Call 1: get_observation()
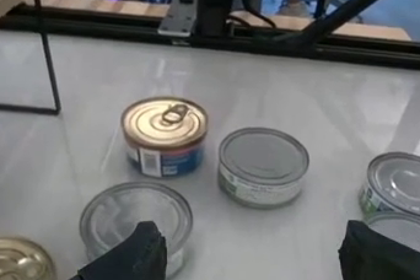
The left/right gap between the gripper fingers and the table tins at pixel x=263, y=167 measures 3 cm to the right.
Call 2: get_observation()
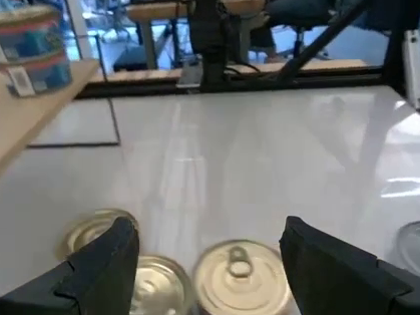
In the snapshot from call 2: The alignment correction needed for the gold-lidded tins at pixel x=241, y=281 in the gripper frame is 4 cm to the right and 12 cm down.
